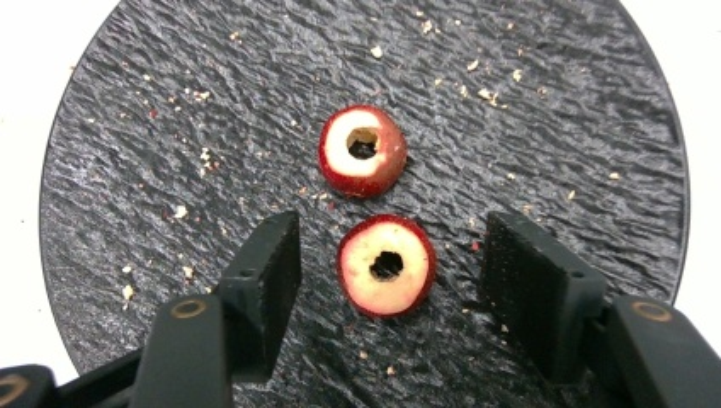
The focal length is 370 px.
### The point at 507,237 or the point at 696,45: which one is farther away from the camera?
the point at 696,45

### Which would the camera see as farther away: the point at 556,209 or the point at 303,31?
the point at 303,31

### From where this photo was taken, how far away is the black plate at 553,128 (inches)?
about 4.7 inches

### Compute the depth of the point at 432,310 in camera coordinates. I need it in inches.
about 4.8 inches

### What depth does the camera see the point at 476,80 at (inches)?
about 5.0 inches

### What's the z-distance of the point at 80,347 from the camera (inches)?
about 4.9 inches

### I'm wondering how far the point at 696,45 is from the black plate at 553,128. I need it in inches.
about 2.6 inches

